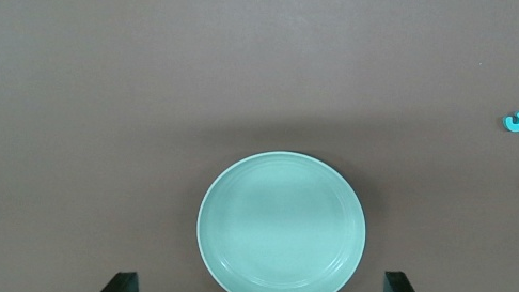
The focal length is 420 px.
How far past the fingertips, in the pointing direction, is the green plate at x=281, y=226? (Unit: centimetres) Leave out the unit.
33.4
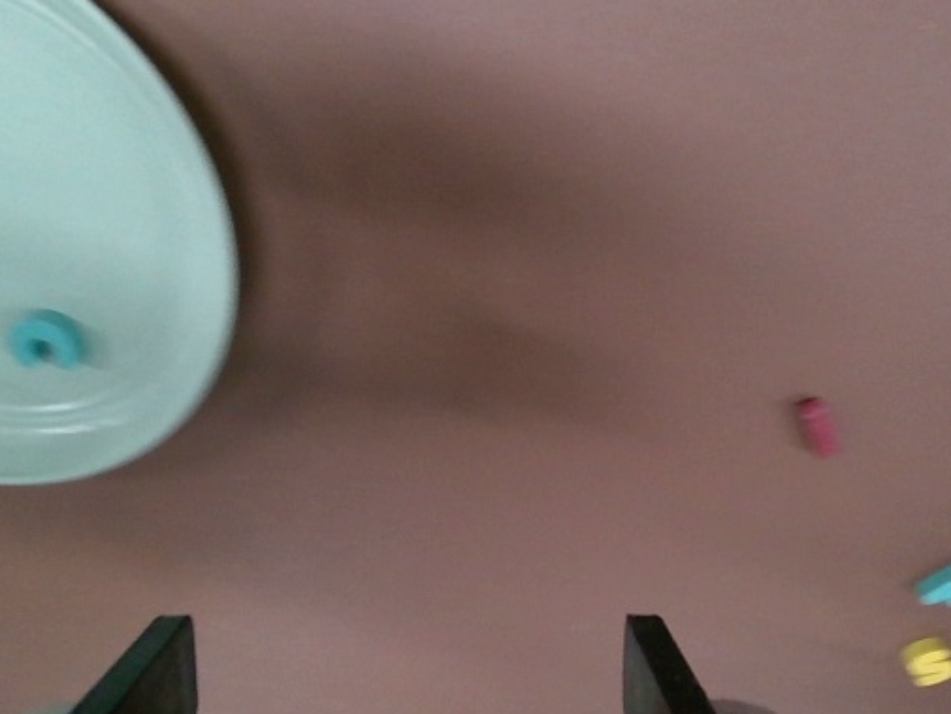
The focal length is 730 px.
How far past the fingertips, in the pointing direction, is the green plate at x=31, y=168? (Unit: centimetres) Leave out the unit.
9.4
